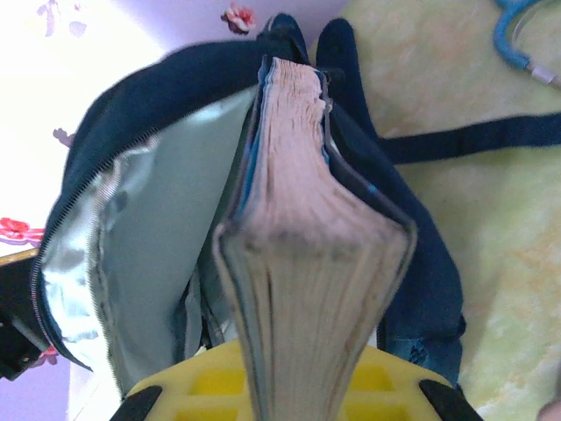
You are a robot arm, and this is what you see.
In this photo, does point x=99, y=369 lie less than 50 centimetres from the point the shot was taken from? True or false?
true
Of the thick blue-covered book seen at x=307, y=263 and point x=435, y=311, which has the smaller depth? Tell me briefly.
Looks like the thick blue-covered book seen at x=307, y=263.
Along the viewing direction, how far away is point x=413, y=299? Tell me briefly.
The depth is 24.5 centimetres.
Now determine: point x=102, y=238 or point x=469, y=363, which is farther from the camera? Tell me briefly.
I'd go with point x=469, y=363.
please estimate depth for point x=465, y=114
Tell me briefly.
28.8 centimetres or so.
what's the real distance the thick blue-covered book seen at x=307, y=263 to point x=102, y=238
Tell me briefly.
Looks like 15.6 centimetres.
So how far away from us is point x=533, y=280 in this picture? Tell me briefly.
About 22.6 centimetres from the camera.
